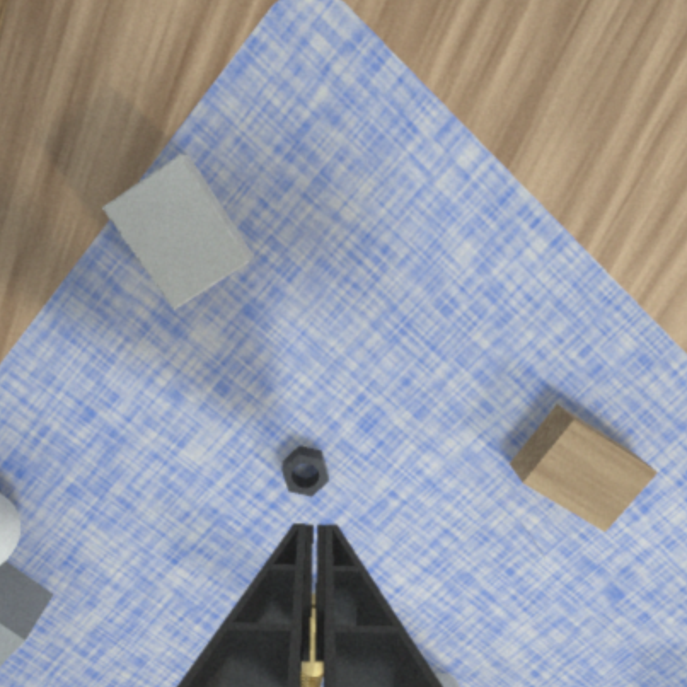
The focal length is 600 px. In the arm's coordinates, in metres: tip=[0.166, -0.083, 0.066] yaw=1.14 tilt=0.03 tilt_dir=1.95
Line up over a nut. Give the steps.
Nut: pixel (305, 483)
Going straight down, the gripper lands at: (313, 469)
Error right in the image ≈ -0.003 m
Error up in the image ≈ -0.003 m
Image right, in the arm's axes = (cos(yaw), sin(yaw)) = (cos(1.14), sin(1.14)) = (0.418, 0.909)
Image up, in the arm's axes = (-sin(yaw), cos(yaw)) = (-0.909, 0.418)
Move = error right × image right + error up × image up = -0.003 × (0.418, 0.909) + (-0.003) × (-0.909, 0.418) = (0.001, -0.004) m
New position = tip + move = (0.166, -0.083) + (0.001, -0.004) = (0.167, -0.087) m
Distance to move = √(0.001² + (-0.004)²) = 0.004 m
Lined up before the move (within 0.02 m)? 0.004 < 0.02, so yes
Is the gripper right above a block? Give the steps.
Block: pixel (582, 469)
Going straight down, the gripper lands at: (313, 469)
Error right in the image ≈ 0.098 m
Error up in the image ≈ 0.010 m
Image right, in the arm's axes = (cos(yaw), sin(yaw)) = (cos(1.14), sin(1.14)) = (0.418, 0.909)
Image up, in the arm's axes = (-sin(yaw), cos(yaw)) = (-0.909, 0.418)
Move = error right × image right + error up × image up = 0.098 × (0.418, 0.909) + 0.010 × (-0.909, 0.418) = (0.032, 0.093) m
New position = tip + move = (0.166, -0.083) + (0.032, 0.093) = (0.198, 0.010) m
Distance to move = √(0.032² + 0.093²) = 0.098 m
Lined up (within 0.02 m)? 0.098 ≥ 0.02, so no
